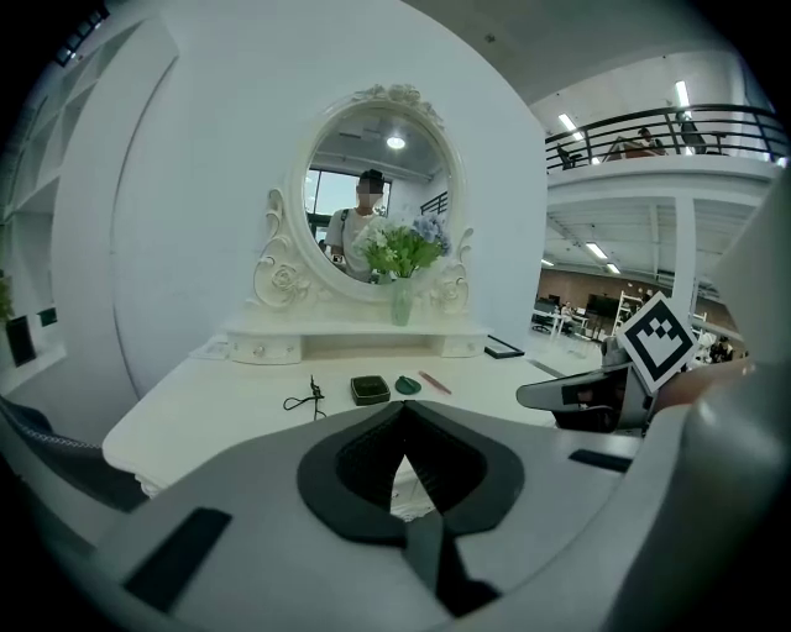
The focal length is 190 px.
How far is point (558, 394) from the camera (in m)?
0.146
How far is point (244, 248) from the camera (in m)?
0.419
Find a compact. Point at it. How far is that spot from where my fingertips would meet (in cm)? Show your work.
Where the fingertips would meet: pixel (409, 399), depth ≈ 11.0 cm
Compact: pixel (368, 391), depth ≈ 31.8 cm
Forward = object depth − fingertip depth = 31.8 − 11.0 = 20.8 cm
Right of the fingertips ≈ -5.7 cm
Down from the fingertips ≈ 8.7 cm
Total distance = √(forward² + right² + down²) = √(20.8² + (-5.7)² + 8.7²) = 23.3 cm
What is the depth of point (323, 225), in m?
0.468
